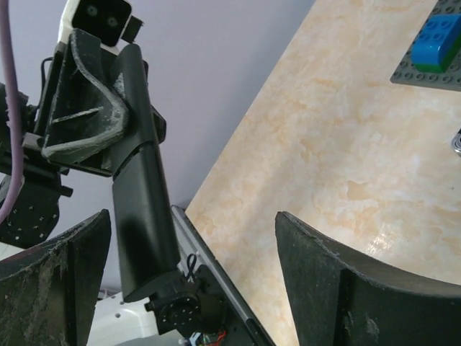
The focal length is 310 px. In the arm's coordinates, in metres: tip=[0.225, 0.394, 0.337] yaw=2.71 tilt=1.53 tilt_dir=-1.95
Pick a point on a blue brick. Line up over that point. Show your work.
Blue brick: at (443, 33)
Where the gripper would land: (192, 218)
Gap right in the picture ≈ 0.148 m
Gap up in the picture ≈ 0.278 m
Picture right, in the arm's axes = (cos(yaw), sin(yaw)) = (cos(2.71), sin(2.71)) = (-0.908, 0.418)
Picture up, in the arm's axes = (-sin(yaw), cos(yaw)) = (-0.418, -0.908)
Move = gap right × picture right + gap up × picture up = 0.148 × (-0.908, 0.418) + 0.278 × (-0.418, -0.908) = (-0.251, -0.191) m
New position = tip + move = (0.225, 0.394) + (-0.251, -0.191) = (-0.026, 0.203) m
Length of the move = √((-0.251)² + (-0.191)²) = 0.315 m
Lined up before moving (within 0.02 m)? 0.315 ≥ 0.02, so no
